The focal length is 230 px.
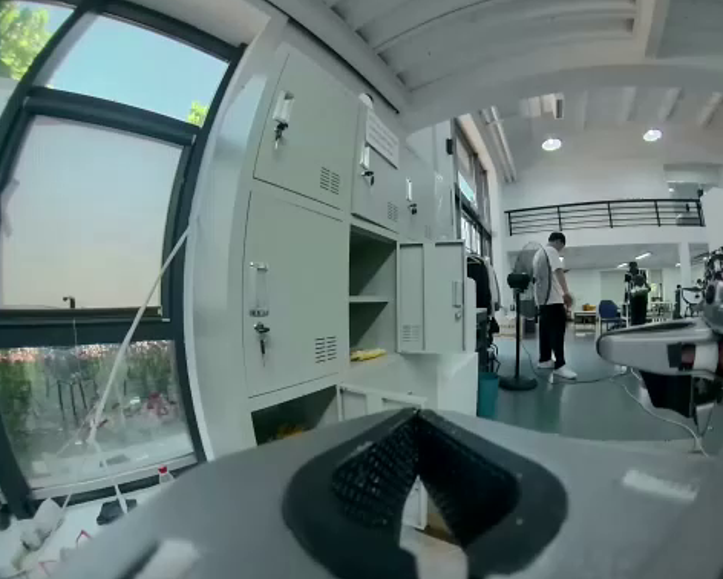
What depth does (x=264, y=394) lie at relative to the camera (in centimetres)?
45.9

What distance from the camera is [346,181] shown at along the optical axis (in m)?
0.655

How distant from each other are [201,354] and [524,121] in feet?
20.437

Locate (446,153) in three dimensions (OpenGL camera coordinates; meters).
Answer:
(0.944, 1.636, -2.394)

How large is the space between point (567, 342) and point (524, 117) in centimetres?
479.0

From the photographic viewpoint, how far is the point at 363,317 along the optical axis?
965mm

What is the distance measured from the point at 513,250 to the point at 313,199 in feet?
17.706

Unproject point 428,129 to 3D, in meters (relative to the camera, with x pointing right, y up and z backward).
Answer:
(0.620, 1.683, -2.064)

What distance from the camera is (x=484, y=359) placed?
1.999 m

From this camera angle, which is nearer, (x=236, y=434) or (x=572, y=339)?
(x=236, y=434)

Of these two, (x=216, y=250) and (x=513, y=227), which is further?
(x=513, y=227)

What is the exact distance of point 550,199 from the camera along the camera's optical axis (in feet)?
12.995

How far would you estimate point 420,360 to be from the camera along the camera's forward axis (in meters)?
0.944

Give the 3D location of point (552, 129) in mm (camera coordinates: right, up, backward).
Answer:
(4125, 3806, -3524)

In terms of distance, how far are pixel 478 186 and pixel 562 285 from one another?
127.65 inches

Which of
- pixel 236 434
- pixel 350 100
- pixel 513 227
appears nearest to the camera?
pixel 236 434

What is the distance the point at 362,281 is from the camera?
0.980 meters

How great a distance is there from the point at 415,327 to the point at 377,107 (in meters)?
1.633

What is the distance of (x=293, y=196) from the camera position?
0.528 meters

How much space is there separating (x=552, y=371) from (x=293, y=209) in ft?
9.796

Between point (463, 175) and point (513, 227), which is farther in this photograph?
point (513, 227)

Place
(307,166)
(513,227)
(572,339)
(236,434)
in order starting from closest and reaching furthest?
(236,434) → (307,166) → (572,339) → (513,227)

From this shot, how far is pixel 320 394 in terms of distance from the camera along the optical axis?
0.672 metres
